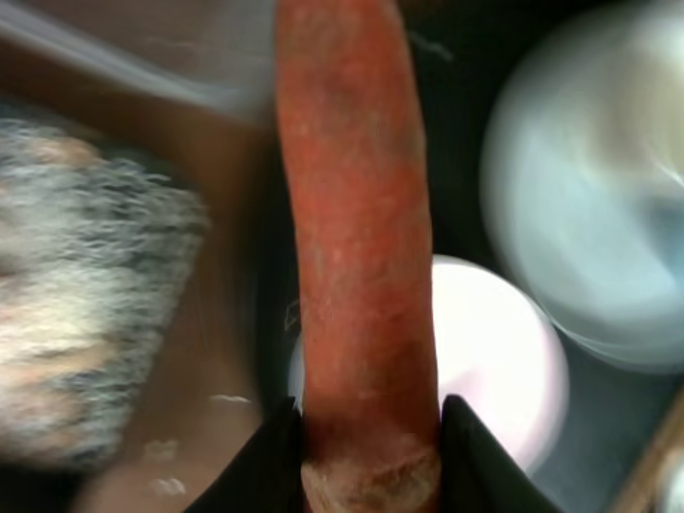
From where this photo was taken, how far away is the surface at x=670, y=264 in m? Roughly is fine.
0.26
How far is the surface at x=299, y=429 from me, looking through this camera in m? Roughly is fine.
0.08
Let me check the distance from the surface at x=299, y=429 to the surface at x=670, y=264. [m] Roughly is fine.
0.27
The surface at x=252, y=421 vs the surface at x=517, y=329: how much deeper into the scene is the first in m? Roughly is fine.
0.04
More than 0.59 m between the camera and the surface at x=109, y=425? Return a boolean.
False
How far does the surface at x=661, y=425 lie from the point of view of this shot in m? Roughly is fine.
0.27
Quick check: how far is the surface at x=533, y=375 from the surface at x=109, y=425 in m? Roughly is fine.
0.22
Range to the surface at x=533, y=375 in m? Roughly is fine.
0.23
